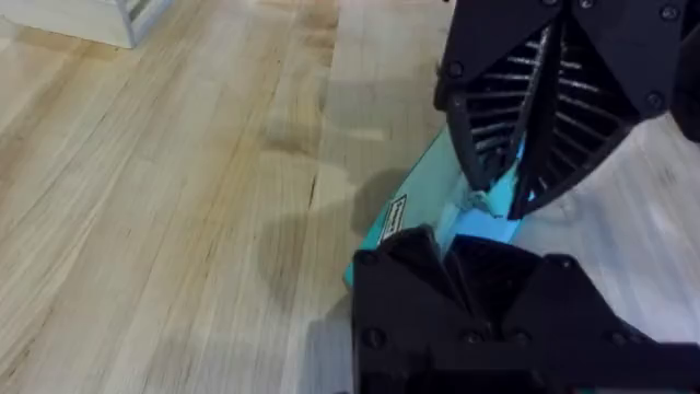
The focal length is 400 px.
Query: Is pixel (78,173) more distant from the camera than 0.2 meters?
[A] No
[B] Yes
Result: B
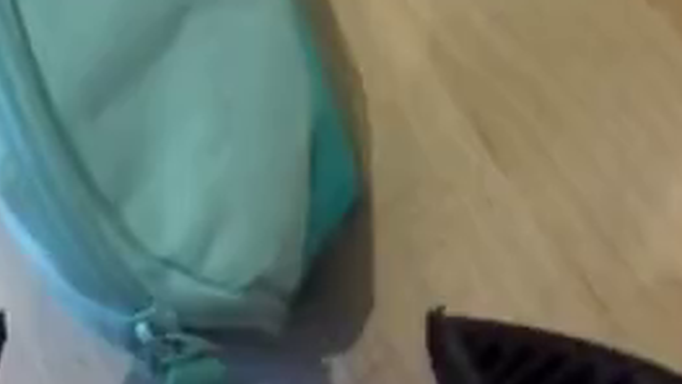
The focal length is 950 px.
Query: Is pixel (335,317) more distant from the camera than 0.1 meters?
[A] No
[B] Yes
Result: B
